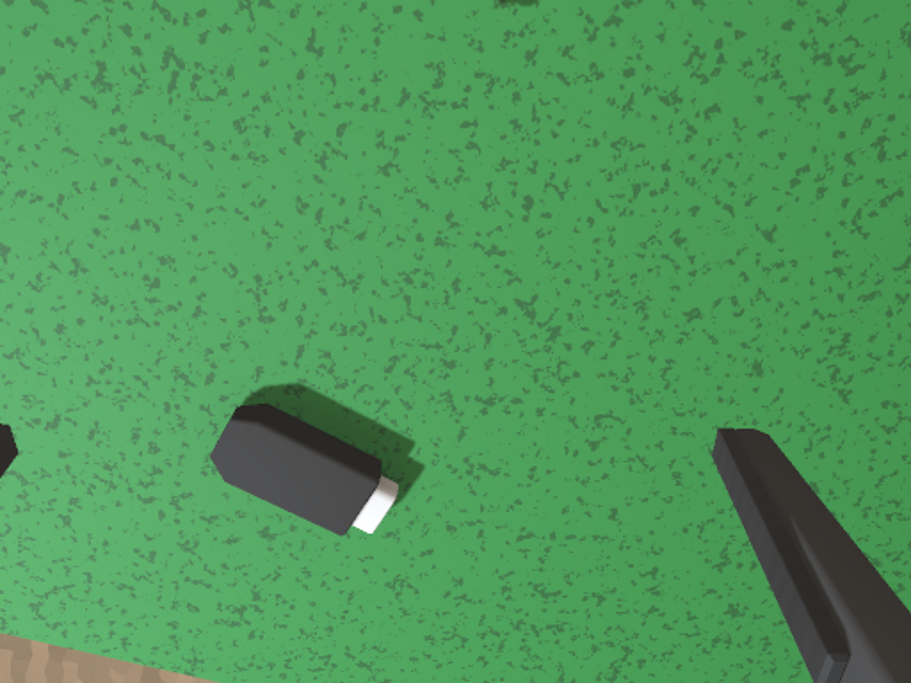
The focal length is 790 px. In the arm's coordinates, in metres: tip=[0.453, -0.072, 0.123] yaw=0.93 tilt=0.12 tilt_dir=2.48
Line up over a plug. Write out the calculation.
Plug: pixel (303, 470)
Spot straight below the gripper: (399, 251)
Gap right in the picture ≈ -0.023 m
Gap up in the picture ≈ -0.052 m
Picture right, in the arm's axes = (cos(yaw), sin(yaw)) = (cos(0.93), sin(0.93)) = (0.598, 0.802)
Picture up, in the arm's axes = (-sin(yaw), cos(yaw)) = (-0.802, 0.598)
Move = gap right · picture right + gap up · picture up = -0.023 · (0.598, 0.802) + (-0.052) · (-0.802, 0.598) = (0.028, -0.050) m
Goal = tip + move = (0.453, -0.072) + (0.028, -0.050) = (0.481, -0.122) m
Distance to move = √(0.028² + (-0.050)²) = 0.057 m
Lined up already (within 0.02 m)? 0.057 ≥ 0.02, so no
